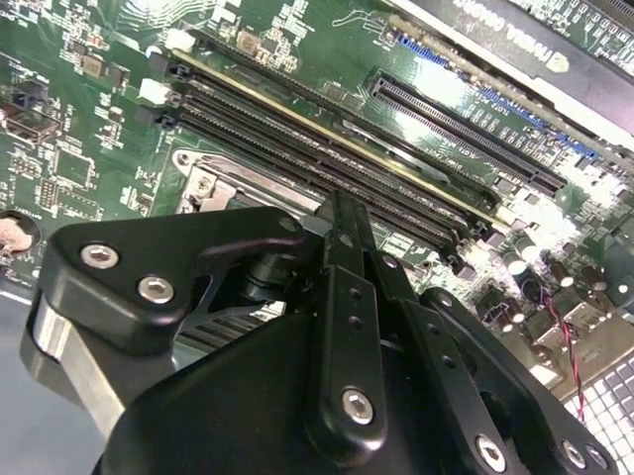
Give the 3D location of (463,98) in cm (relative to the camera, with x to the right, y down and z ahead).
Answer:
(5.9, -5.5, 15.5)

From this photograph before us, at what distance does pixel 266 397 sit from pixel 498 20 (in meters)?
0.09

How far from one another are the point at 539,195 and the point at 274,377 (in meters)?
0.16

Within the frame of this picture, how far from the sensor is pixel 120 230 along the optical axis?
0.258ft

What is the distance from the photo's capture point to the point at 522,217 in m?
0.18

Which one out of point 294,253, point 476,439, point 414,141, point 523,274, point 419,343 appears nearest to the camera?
point 476,439

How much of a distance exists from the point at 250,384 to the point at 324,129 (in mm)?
91

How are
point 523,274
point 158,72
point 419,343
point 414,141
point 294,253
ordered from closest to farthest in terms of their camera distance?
1. point 419,343
2. point 294,253
3. point 158,72
4. point 414,141
5. point 523,274

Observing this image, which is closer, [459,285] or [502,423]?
[502,423]

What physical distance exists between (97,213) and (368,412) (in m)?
0.18

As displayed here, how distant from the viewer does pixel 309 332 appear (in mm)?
84

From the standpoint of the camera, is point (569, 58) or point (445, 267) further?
point (445, 267)

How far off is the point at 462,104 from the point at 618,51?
5.6 cm

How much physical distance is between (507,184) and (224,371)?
0.15 m

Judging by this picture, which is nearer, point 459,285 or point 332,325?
point 332,325

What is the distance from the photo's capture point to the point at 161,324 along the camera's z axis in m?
0.07

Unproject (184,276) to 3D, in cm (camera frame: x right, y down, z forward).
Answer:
(-2.5, 0.8, 7.6)

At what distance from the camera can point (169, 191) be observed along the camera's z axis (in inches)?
7.31

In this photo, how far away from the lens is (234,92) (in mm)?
156

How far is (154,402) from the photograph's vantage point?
5.6 cm

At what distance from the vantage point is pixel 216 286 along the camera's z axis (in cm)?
9.5

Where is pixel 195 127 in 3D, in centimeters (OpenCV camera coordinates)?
(-5.0, -4.6, 16.4)

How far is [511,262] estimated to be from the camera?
186mm
